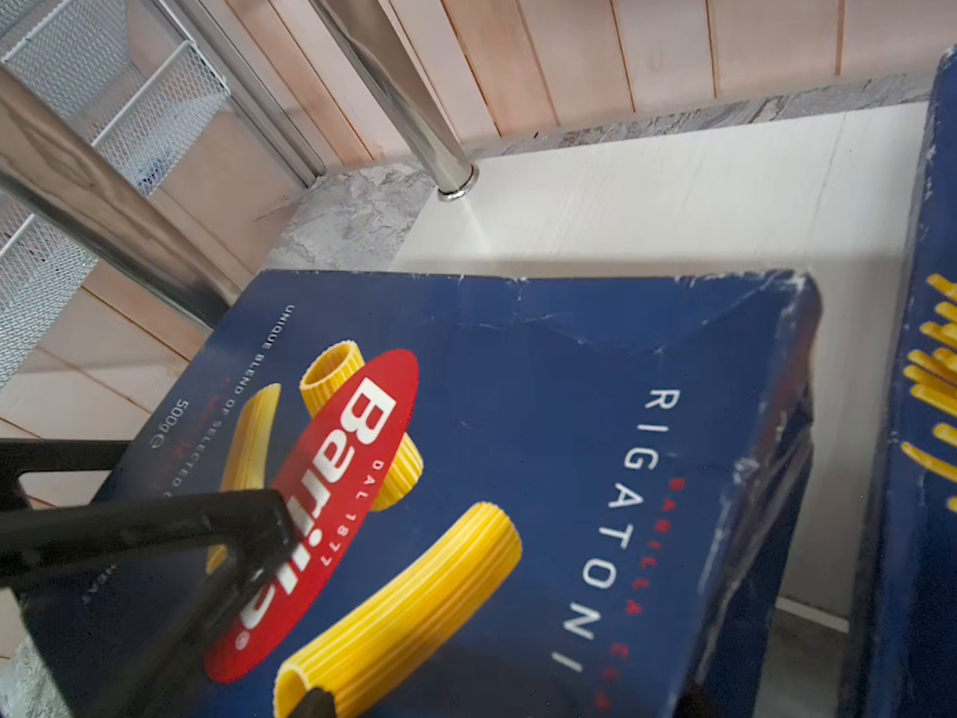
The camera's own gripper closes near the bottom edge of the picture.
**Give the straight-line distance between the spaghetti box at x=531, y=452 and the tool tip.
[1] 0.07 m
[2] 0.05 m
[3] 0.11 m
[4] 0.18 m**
2

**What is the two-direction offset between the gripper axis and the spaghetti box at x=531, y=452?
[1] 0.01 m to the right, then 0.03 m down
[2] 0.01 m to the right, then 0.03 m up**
2

